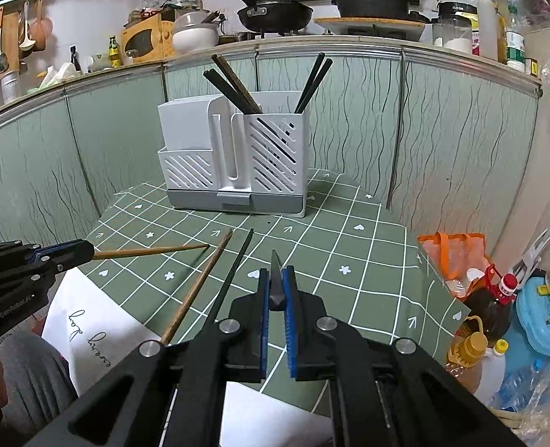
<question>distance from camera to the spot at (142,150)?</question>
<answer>In camera coordinates, the spot at (142,150) has a depth of 35.6 inches.</answer>
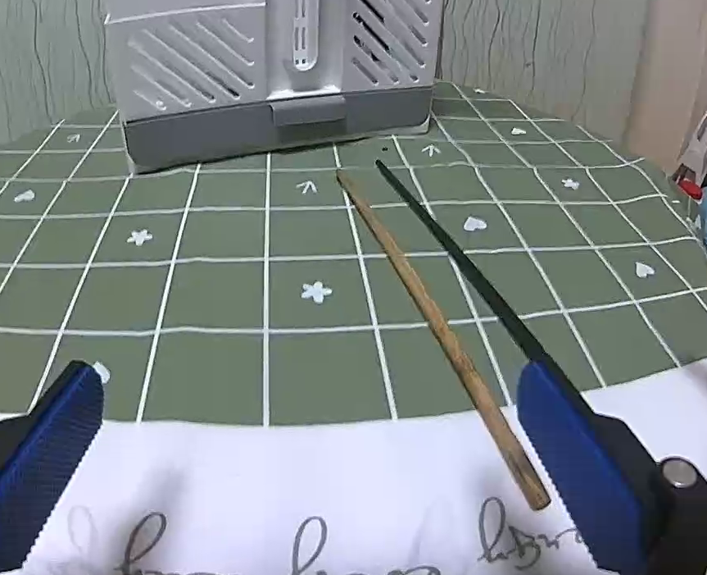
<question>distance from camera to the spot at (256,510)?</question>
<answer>In camera coordinates, the spot at (256,510) has a depth of 6.1 inches.</answer>
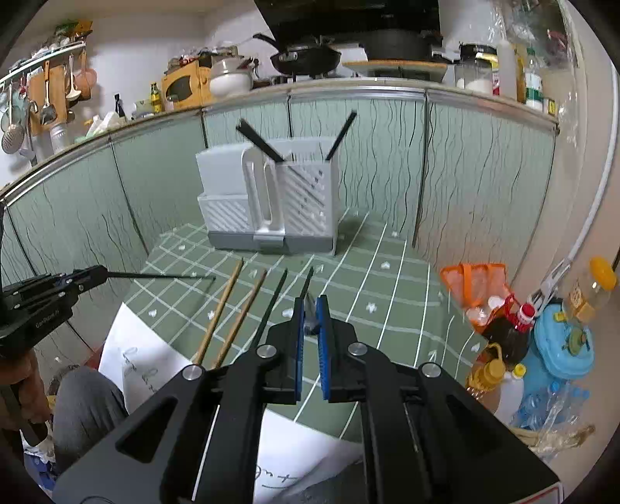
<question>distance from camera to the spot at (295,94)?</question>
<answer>In camera coordinates, the spot at (295,94) has a depth of 26.7 inches.</answer>
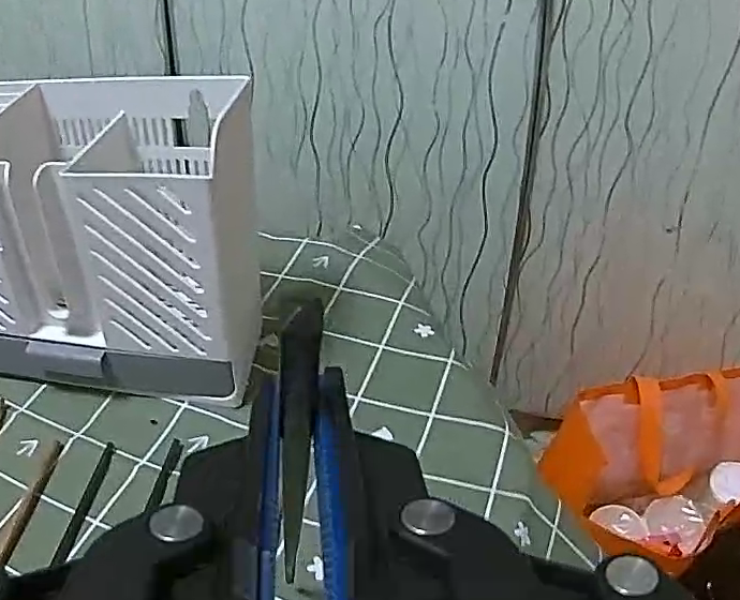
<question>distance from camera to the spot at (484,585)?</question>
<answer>In camera coordinates, the spot at (484,585) has a depth of 2.9 inches.</answer>
